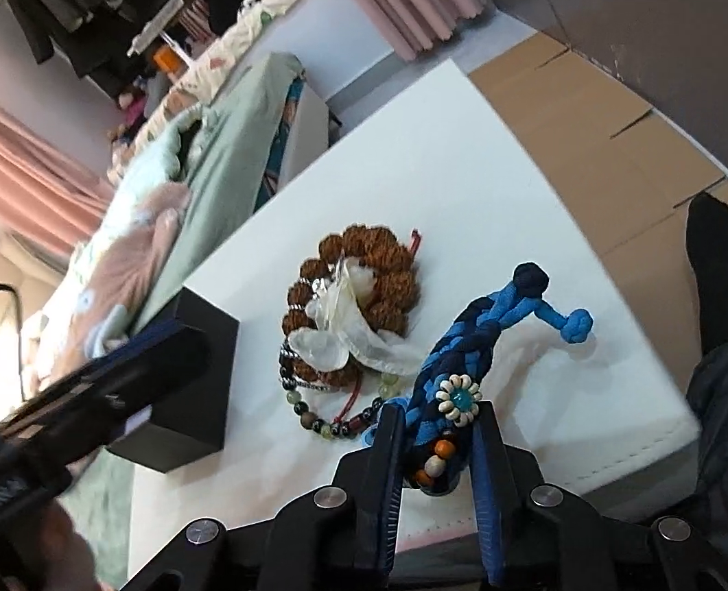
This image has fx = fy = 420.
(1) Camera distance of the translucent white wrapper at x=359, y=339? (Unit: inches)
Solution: 7.3 inches
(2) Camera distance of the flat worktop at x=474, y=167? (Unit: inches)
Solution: 9.2 inches
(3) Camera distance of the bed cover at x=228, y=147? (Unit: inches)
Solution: 35.3 inches
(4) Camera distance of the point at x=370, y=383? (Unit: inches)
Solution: 8.2 inches
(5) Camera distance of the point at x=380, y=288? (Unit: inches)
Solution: 8.3 inches
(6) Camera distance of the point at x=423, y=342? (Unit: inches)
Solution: 7.7 inches
